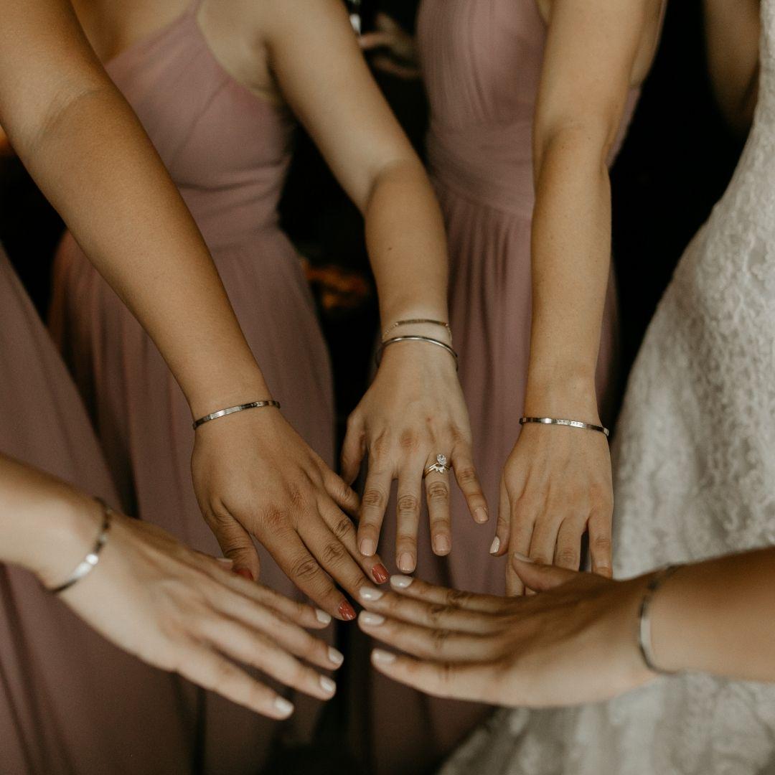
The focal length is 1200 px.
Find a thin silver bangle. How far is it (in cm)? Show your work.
Location: (647, 619)
Edges: (649, 669), (658, 571)
Size in pixels = sqrt((658 - 649)^2 + (669 - 571)^2) = 98 px
Actual size ≈ 5.8 cm
Distance from the camera = focal length * actual size / size in pixels = 1200 * 5.8 / 98 = 71.0 cm
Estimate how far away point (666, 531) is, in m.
1.045
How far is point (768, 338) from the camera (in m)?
0.888
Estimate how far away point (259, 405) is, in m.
0.881
